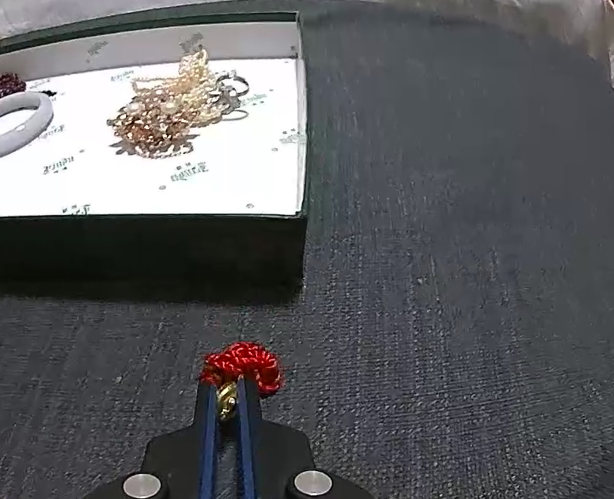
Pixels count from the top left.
Operator: Quick one: depth of the surface at (406, 224)? In m, please.
Robot: 0.199 metres
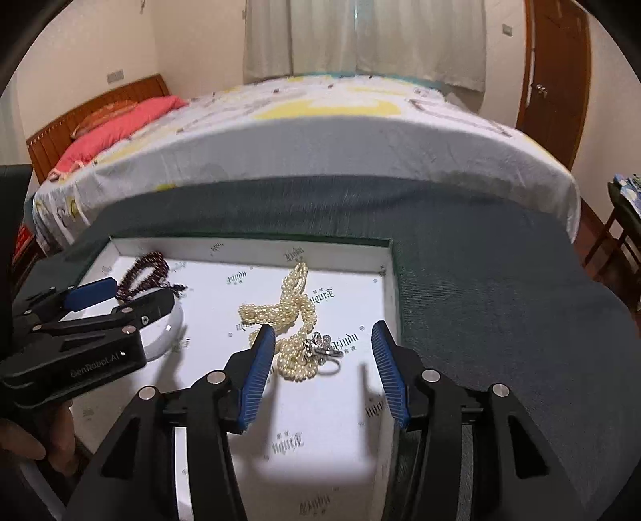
Operator: Quick one: depth of the surface at (282, 64)? In m, please.
Robot: 1.222 metres
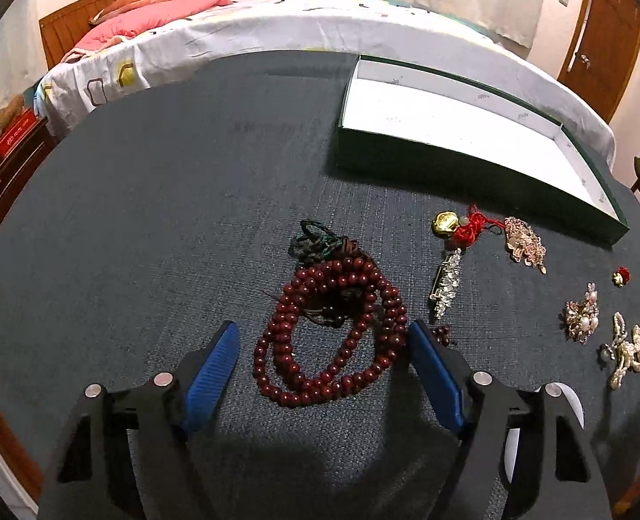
Operator: Quick one: depth of the surface at (376, 197)? In m, please.
Robot: 0.171 metres
